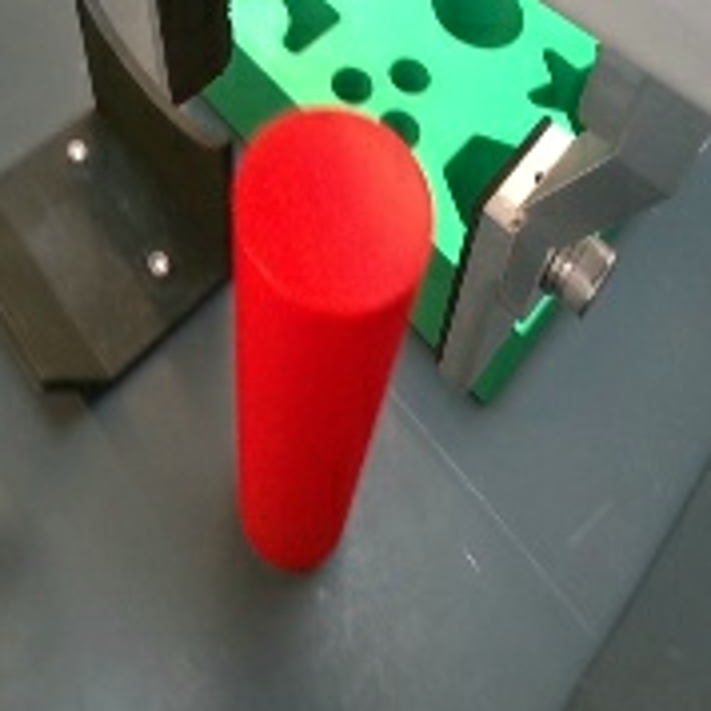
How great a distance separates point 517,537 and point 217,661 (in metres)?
0.135

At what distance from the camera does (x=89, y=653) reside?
9.43 inches

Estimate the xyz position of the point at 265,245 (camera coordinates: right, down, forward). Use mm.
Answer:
(-21, -19, 142)

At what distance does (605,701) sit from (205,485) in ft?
0.557

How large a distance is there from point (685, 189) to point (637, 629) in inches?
8.53

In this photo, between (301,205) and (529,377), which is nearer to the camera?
(301,205)

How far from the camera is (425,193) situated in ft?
0.508

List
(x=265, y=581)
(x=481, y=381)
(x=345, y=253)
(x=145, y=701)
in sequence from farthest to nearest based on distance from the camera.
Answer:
(x=481, y=381) → (x=265, y=581) → (x=145, y=701) → (x=345, y=253)

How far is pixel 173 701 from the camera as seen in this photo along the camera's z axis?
0.783ft

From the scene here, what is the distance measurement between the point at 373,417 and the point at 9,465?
17.4cm

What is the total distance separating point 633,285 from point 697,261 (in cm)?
4.4

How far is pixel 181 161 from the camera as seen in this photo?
287 mm

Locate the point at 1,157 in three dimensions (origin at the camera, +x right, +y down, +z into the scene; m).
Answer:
(-0.197, -0.083, 0.324)

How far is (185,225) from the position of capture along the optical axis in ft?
1.035

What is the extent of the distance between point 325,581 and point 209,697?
0.057 meters

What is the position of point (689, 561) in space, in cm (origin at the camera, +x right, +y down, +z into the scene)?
(13.7, 6.4, 27.7)

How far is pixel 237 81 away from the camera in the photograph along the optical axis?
0.330 meters

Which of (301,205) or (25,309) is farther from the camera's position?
(25,309)

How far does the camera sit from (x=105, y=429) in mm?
275

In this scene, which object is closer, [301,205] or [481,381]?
[301,205]

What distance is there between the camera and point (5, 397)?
0.273 metres

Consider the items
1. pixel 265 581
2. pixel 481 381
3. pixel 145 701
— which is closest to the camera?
pixel 145 701

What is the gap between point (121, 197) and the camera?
0.317 m
